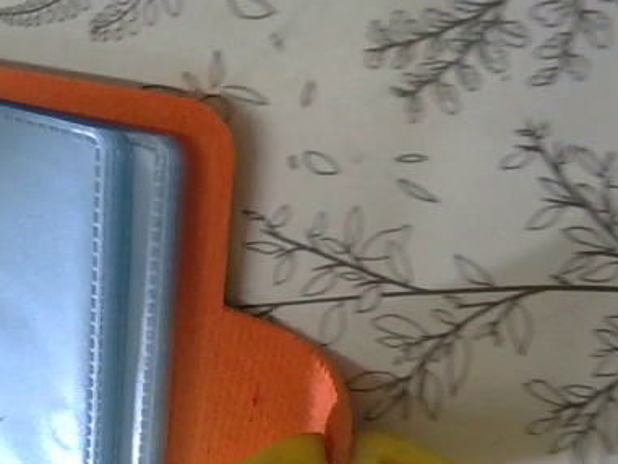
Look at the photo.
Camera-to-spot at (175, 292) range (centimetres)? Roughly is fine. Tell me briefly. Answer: Roughly 10 centimetres.
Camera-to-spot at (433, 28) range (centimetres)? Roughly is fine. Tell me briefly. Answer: Roughly 8 centimetres.
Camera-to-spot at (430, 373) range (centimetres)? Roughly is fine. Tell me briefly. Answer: Roughly 9 centimetres.
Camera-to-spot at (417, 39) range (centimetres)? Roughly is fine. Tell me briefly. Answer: Roughly 8 centimetres.
